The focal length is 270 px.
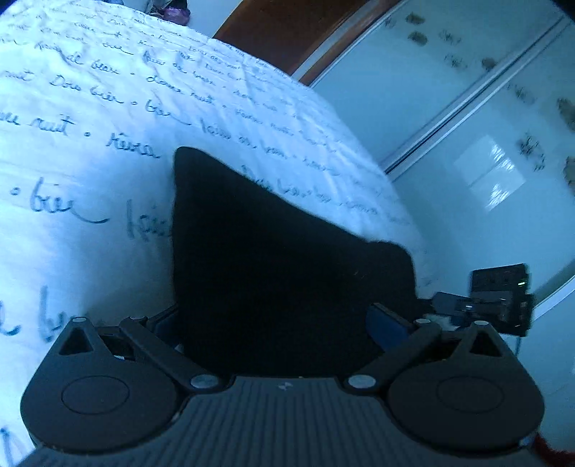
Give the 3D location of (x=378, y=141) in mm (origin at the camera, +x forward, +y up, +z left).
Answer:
(1030, 431, -405)

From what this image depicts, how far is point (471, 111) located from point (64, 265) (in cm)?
112.6

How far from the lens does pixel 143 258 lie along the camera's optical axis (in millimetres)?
130

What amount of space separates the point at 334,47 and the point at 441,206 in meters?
1.060

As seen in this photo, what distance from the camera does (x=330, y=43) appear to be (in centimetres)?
191.6

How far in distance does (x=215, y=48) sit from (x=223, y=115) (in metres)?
0.302

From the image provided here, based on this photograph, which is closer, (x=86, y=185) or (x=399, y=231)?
(x=86, y=185)

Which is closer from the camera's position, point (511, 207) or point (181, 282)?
point (181, 282)

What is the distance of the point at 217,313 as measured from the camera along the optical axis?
0.135m

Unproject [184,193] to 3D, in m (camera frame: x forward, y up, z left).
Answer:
(0.156, 0.031, 0.061)

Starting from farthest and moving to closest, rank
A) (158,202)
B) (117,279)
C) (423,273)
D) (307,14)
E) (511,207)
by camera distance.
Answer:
(307,14) > (511,207) > (423,273) > (158,202) > (117,279)

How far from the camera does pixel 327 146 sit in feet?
1.486

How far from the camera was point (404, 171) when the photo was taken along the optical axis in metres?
0.936

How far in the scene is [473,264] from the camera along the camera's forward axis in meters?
0.729

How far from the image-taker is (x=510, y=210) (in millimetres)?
637

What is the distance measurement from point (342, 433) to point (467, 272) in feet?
3.050

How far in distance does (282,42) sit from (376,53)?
125.3 cm

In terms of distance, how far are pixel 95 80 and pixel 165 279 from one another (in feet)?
0.671

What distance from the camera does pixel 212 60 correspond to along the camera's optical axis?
0.377 meters

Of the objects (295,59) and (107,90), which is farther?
(295,59)

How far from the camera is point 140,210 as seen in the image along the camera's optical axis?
144 millimetres

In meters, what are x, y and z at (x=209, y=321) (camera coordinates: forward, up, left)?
(0.129, -0.040, 0.038)

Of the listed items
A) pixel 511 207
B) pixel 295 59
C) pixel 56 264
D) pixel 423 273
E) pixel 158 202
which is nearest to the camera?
pixel 56 264
